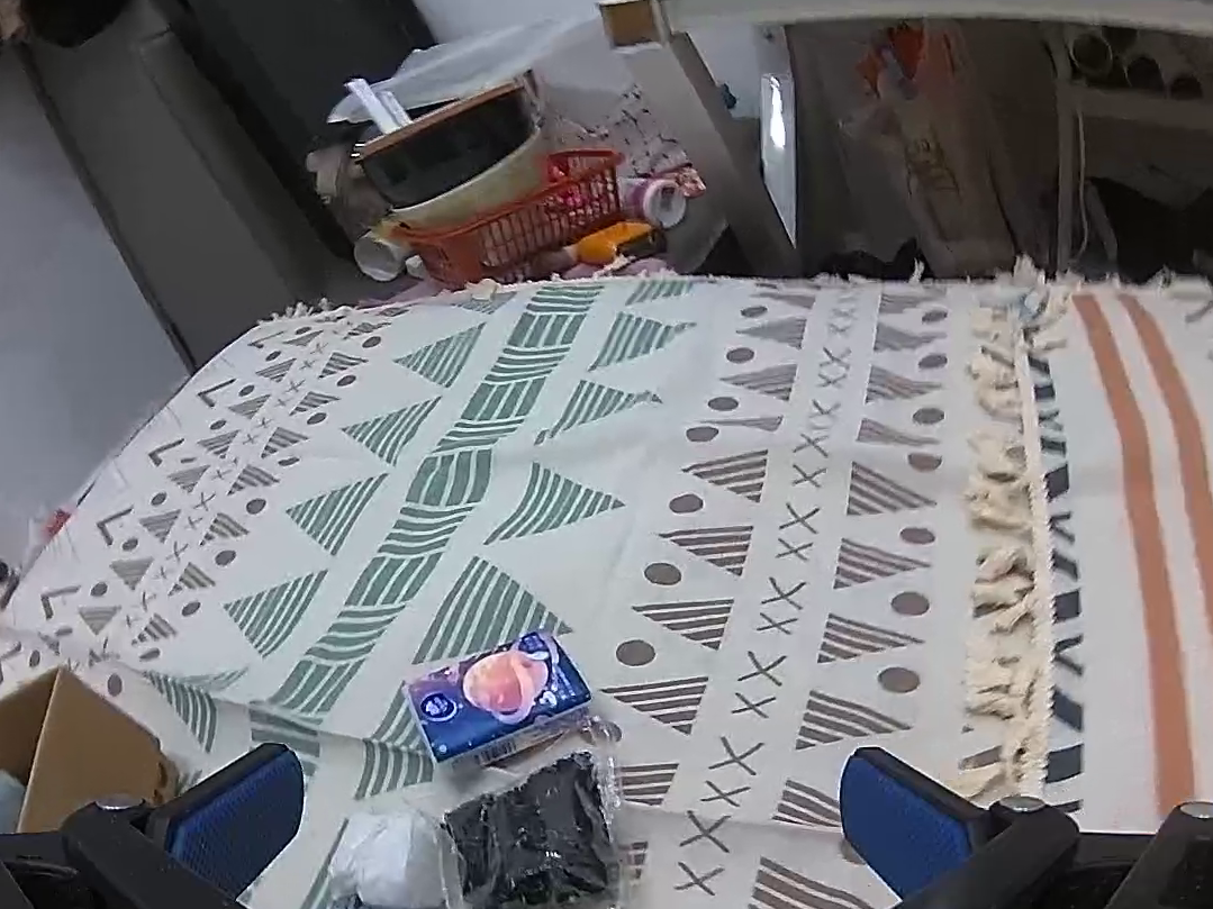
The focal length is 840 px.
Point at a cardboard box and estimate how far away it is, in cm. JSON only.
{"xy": [53, 733], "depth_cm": 33.3}
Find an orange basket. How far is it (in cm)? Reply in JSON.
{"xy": [578, 200], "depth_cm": 69.6}
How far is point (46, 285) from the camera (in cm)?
138.3
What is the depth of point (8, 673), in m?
0.535
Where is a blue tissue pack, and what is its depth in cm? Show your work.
Position in the image: (485, 708)
Edge pixels: (421, 733), (576, 670)
Size in the image = sqrt((576 - 421)^2 + (733 - 670)^2) = 167 px
True size ≈ 7.1 cm
Distance from the camera = focal length * true size / size in the image = 840 * 7.1 / 167 = 35.7 cm
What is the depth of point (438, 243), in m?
0.675
